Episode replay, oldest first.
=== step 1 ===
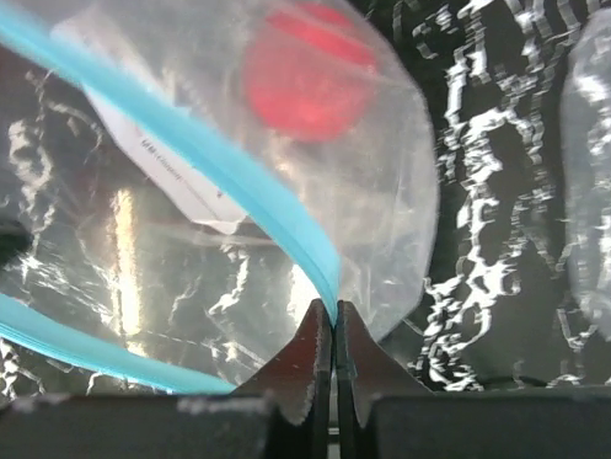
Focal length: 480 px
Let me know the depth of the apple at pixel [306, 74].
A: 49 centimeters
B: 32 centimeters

B

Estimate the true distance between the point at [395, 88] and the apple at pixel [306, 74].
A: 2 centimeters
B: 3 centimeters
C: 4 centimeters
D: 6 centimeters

D

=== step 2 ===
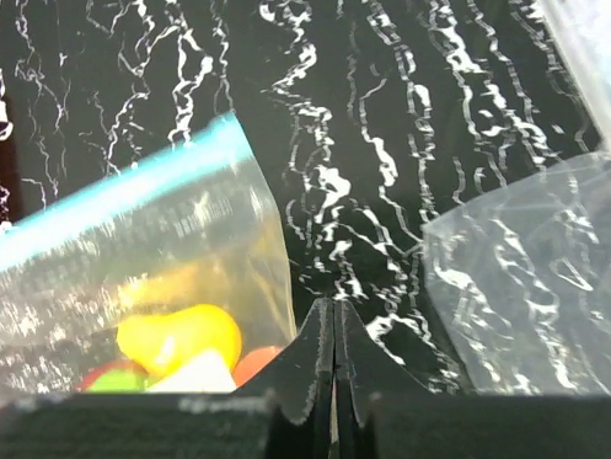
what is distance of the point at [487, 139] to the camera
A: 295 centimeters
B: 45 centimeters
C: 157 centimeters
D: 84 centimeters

B

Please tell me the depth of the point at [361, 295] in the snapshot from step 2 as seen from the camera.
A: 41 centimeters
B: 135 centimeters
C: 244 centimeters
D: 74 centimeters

A

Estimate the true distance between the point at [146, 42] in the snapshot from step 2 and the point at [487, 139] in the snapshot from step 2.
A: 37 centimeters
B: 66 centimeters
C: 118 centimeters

A

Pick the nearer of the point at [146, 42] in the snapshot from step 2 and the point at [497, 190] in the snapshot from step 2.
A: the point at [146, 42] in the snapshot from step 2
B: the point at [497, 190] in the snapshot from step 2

B

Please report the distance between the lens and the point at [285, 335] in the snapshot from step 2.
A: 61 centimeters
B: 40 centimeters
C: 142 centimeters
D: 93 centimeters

B

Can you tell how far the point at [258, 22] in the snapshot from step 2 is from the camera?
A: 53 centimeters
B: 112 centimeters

A

